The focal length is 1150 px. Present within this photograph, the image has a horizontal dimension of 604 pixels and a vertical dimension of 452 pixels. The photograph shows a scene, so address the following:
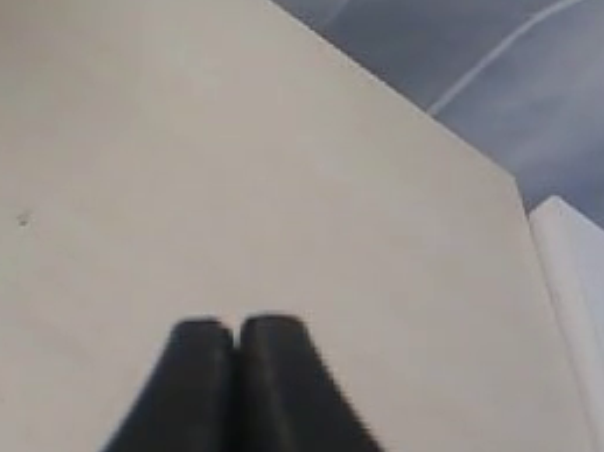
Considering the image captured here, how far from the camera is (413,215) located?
2.123 feet

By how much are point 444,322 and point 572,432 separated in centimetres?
8.7

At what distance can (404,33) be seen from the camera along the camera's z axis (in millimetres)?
863

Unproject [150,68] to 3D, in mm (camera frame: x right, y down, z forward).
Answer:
(-74, -77, 555)

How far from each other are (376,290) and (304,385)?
46.5cm

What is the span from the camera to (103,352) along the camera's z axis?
404 mm

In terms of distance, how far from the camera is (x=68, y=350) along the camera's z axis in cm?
39.3

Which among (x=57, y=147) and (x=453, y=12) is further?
(x=453, y=12)

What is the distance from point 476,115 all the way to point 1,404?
607 mm

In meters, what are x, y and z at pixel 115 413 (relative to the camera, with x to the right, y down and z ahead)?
(-0.062, 0.062, 0.390)

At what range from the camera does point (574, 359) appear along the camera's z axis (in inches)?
26.33

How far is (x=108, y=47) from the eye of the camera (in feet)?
1.77

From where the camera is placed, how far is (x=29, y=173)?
43.9cm

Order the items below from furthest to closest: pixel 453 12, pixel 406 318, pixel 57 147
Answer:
1. pixel 453 12
2. pixel 406 318
3. pixel 57 147

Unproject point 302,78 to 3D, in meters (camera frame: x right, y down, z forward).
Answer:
(0.000, -0.086, 0.666)

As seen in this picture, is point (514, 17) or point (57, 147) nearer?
point (57, 147)

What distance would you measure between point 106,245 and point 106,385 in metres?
0.07

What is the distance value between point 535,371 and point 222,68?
0.746 ft

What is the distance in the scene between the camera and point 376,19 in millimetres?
857

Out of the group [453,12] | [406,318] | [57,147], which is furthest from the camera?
[453,12]

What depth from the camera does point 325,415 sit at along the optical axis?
0.10 meters

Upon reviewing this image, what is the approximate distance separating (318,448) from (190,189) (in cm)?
42.2
